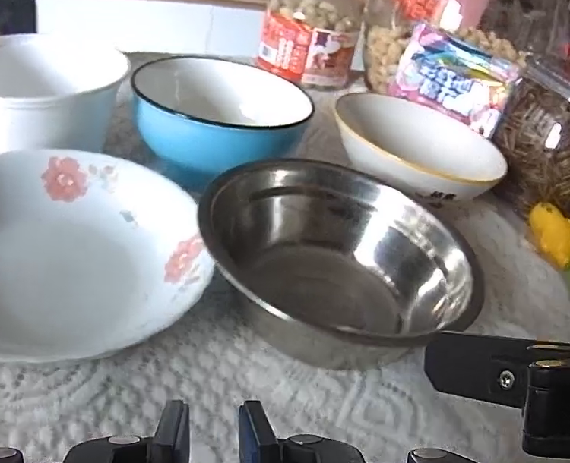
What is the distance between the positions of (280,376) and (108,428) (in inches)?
3.90

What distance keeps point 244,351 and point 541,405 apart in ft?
0.726

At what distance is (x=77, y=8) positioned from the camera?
5.233 feet

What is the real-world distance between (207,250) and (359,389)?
115 millimetres

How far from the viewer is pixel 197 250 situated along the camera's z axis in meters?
0.313

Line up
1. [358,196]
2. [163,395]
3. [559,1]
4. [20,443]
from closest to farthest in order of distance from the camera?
[20,443], [163,395], [358,196], [559,1]

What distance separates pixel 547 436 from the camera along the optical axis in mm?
102

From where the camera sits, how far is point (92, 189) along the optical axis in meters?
0.362

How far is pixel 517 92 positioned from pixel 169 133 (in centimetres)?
35.5

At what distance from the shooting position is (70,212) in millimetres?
355

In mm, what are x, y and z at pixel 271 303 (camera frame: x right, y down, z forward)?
(-6, 33, 260)

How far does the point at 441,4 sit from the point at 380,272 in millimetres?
418

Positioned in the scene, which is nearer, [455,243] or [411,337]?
[411,337]

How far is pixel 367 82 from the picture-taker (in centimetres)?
73.7

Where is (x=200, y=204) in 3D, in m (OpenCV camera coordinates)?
(-0.047, -0.015, 0.317)

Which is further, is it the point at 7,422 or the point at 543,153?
the point at 543,153

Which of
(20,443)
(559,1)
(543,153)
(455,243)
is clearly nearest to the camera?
(20,443)

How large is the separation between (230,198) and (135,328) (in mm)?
103

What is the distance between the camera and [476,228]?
490 millimetres

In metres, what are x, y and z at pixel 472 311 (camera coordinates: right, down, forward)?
(0.104, 0.042, 0.301)

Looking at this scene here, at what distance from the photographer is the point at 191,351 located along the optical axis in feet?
0.978

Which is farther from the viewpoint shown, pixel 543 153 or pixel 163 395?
pixel 543 153

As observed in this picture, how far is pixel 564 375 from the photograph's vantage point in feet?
0.332
